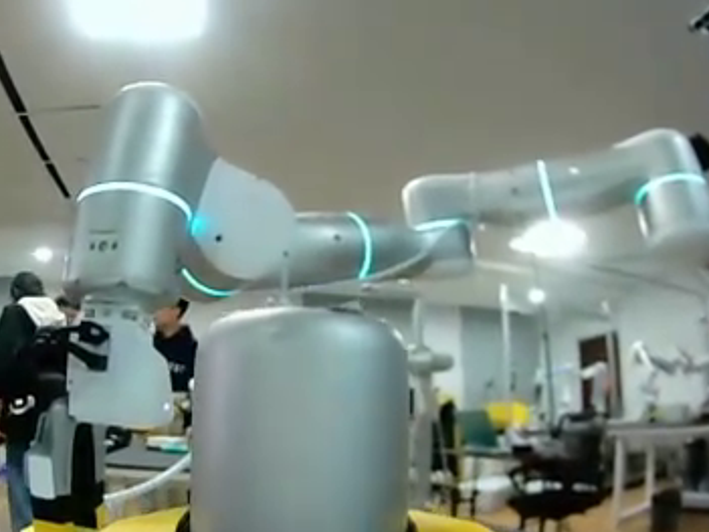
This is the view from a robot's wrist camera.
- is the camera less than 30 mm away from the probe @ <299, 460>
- No.
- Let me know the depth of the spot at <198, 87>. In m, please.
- 2.184 m.
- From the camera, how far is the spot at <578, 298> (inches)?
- 199.8 in.
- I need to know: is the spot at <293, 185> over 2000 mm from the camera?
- Yes.
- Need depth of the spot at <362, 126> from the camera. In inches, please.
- 104.3 in.
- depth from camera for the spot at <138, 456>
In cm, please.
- 132.5 cm.
